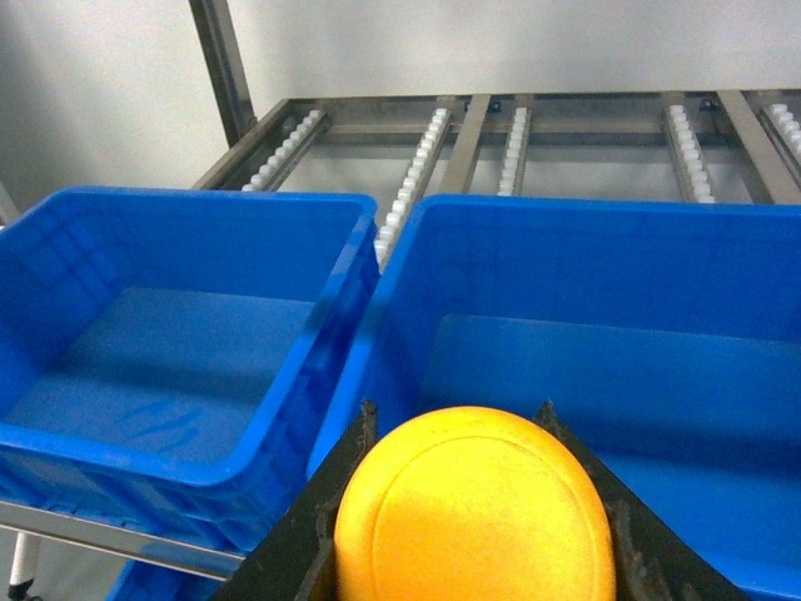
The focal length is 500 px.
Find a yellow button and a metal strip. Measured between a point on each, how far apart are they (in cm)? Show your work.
Yellow button: at (468, 506), depth: about 6.6 cm
Metal strip: at (459, 169), depth: about 82.2 cm
Difference across the image: about 27.5 cm
Depth difference = 82.2 - 6.6 = 75.6 cm
Straight-line distance = sqrt(difference across the image^2 + depth difference^2) = sqrt(27.5^2 + 75.6^2) = 80.4 cm
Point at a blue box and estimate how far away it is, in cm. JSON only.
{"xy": [646, 316], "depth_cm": 52.9}
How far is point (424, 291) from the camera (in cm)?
50.3
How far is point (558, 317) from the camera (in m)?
0.557
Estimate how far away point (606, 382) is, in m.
0.508
